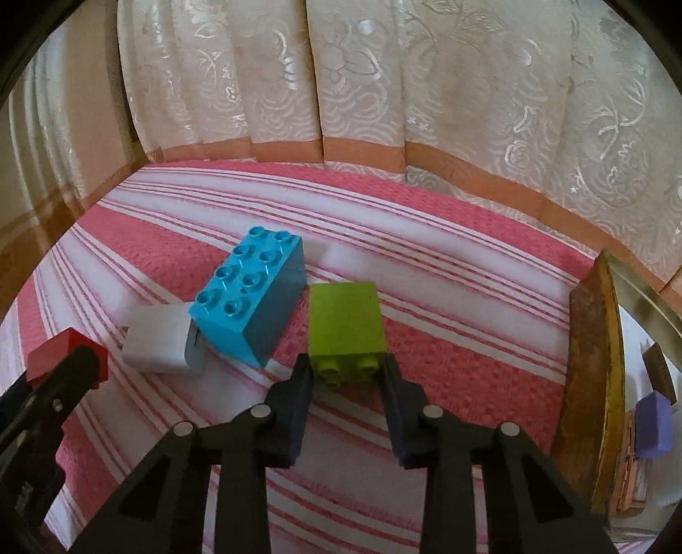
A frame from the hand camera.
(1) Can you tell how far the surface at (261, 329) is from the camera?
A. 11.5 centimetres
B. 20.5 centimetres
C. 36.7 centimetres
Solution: A.
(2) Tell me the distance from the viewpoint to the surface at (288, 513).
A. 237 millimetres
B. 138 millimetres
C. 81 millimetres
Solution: C.
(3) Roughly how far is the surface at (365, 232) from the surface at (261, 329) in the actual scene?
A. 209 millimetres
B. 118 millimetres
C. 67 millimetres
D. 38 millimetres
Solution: B.
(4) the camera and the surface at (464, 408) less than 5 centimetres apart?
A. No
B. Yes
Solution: A.
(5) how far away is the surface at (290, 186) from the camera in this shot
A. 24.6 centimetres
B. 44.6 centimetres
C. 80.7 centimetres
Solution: A.
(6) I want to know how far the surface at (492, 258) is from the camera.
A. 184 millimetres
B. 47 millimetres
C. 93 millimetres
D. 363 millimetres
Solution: A.
